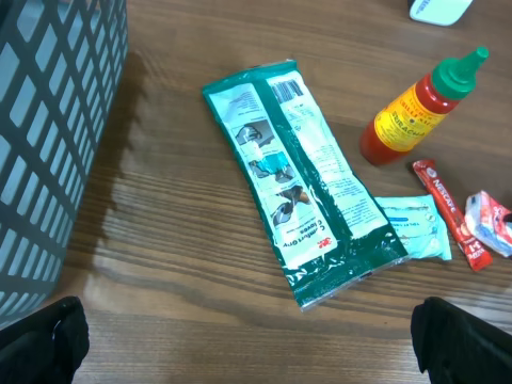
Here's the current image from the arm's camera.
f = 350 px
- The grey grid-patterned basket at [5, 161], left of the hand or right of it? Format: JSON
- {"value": "left"}
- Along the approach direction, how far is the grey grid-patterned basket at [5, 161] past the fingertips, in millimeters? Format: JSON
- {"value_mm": 108}
